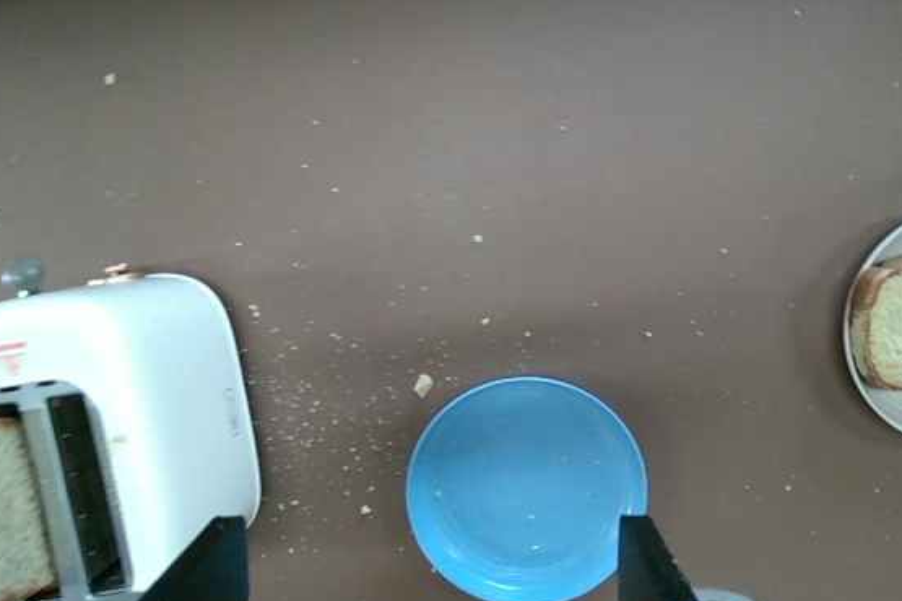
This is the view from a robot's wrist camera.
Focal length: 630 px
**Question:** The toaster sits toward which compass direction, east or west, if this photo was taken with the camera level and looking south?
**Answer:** east

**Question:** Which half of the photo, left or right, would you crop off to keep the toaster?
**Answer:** right

